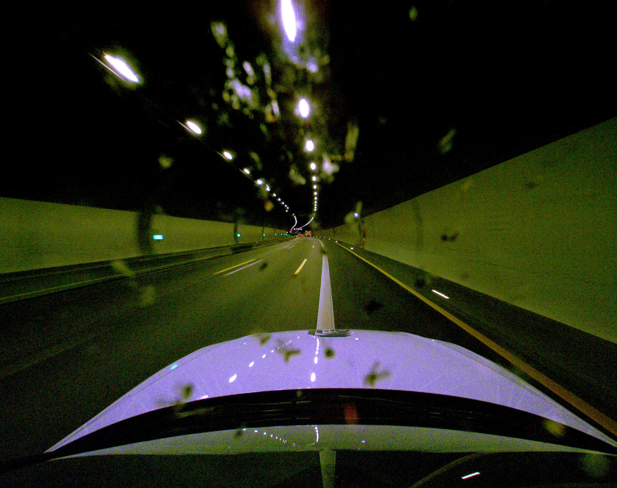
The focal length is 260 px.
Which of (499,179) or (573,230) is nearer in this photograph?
(573,230)

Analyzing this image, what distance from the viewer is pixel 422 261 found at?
33.5ft

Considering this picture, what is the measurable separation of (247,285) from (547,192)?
7.54 meters

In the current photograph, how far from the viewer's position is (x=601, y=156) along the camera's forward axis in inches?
131

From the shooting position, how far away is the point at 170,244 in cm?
2202

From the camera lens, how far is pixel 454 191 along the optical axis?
24.2 ft

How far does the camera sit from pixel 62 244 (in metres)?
13.4

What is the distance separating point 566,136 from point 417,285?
4573mm

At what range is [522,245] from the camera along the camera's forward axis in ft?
16.6

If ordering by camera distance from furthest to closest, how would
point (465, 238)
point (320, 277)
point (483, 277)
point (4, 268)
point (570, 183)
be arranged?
1. point (4, 268)
2. point (320, 277)
3. point (465, 238)
4. point (483, 277)
5. point (570, 183)

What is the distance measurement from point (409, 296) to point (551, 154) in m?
3.88

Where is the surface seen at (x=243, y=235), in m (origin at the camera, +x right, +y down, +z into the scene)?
(-10.44, -1.38, 42.60)

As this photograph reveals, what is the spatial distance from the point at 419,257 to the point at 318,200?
32.4m

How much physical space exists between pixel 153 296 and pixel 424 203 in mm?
9437

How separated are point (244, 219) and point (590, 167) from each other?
4022 cm

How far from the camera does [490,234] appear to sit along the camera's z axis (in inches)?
238

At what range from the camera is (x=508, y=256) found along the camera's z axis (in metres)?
5.45

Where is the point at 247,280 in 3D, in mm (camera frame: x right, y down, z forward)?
(-2006, 1196, 8865)

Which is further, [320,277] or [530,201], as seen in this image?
[320,277]

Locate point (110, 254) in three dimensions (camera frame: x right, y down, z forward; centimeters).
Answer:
(-1154, 55, 1597)

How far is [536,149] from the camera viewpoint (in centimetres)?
428

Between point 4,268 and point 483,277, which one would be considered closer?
point 483,277

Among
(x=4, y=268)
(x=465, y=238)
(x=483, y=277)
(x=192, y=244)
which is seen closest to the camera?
(x=483, y=277)
